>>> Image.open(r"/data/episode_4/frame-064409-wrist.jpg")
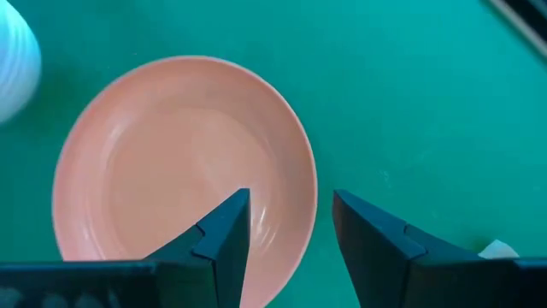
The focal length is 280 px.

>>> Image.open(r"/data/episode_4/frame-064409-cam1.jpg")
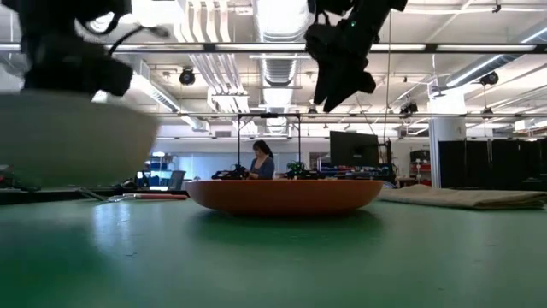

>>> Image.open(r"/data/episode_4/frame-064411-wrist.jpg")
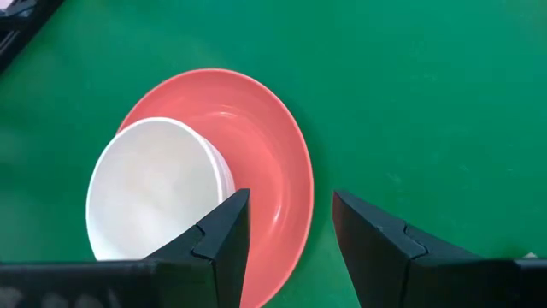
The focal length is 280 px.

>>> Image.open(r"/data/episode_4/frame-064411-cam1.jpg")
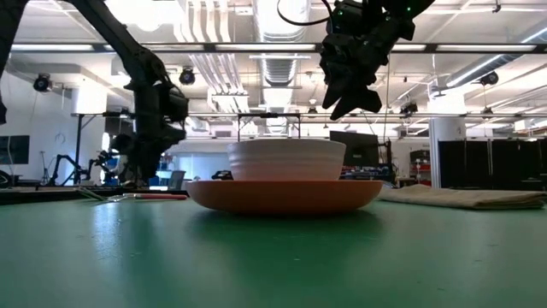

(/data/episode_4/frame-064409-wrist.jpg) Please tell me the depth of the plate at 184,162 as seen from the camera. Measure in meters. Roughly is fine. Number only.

0.27

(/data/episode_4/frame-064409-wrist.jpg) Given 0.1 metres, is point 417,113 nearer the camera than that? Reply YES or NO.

NO

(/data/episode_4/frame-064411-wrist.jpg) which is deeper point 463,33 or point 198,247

point 463,33

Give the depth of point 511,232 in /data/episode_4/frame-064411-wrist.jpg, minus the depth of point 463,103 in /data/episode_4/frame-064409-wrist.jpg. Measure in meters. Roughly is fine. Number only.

-0.05

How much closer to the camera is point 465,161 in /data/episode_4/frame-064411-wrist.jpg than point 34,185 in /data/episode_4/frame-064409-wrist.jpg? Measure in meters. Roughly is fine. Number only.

0.08

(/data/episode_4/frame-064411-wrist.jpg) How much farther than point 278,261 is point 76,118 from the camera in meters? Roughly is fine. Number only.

0.16

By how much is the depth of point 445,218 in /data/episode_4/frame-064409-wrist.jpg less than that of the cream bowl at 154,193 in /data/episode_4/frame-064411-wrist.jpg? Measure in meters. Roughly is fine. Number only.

0.05

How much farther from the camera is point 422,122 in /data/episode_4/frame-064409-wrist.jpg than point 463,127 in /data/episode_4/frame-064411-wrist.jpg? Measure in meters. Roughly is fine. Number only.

0.04

